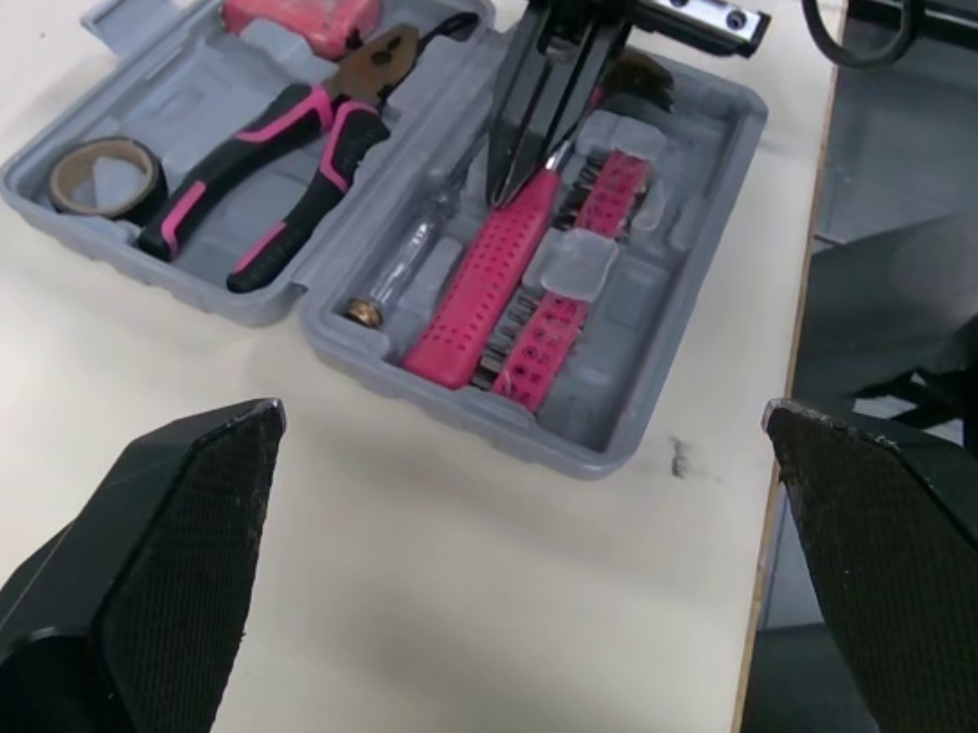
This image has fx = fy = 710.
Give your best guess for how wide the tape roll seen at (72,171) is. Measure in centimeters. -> 4.3 cm.
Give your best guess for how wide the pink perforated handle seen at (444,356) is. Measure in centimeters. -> 2.1 cm.
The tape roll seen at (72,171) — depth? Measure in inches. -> 10.5 in.
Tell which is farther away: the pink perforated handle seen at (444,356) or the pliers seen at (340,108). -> The pliers.
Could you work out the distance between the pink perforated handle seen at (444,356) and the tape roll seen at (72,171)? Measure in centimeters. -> 16.4 cm.
